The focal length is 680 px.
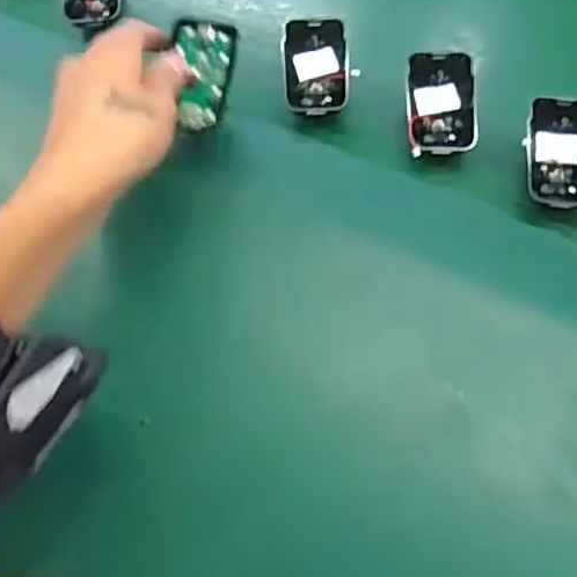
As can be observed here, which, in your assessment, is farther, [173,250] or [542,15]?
[542,15]

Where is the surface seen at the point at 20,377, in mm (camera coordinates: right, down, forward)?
(-112, 34, 300)

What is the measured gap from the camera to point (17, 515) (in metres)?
0.385

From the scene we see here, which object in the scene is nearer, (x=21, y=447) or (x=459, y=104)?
(x=21, y=447)

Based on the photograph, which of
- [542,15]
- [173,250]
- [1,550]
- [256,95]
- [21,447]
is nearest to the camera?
[21,447]

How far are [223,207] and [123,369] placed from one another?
0.372 feet

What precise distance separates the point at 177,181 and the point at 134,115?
0.092 meters

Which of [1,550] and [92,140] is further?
[1,550]

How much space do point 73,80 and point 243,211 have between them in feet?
0.447

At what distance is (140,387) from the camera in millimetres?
421

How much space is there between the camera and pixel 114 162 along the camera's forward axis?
0.331 meters

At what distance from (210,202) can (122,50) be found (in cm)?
11.1

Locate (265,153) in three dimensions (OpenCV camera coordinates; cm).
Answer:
(-1.5, -9.2, 44.4)

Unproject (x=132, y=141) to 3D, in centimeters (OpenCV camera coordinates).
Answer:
(-7.9, -7.6, 33.8)

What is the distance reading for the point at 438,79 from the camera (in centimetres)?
43.0

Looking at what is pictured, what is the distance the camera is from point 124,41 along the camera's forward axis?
0.380 metres

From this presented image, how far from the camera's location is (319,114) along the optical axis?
1.457 feet

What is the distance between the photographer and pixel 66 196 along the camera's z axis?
316 millimetres

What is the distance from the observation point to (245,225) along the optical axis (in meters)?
0.439

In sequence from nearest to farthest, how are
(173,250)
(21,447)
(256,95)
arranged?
(21,447), (173,250), (256,95)

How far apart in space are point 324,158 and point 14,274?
214mm

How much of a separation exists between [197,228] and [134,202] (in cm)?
4.2

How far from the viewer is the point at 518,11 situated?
0.642 metres
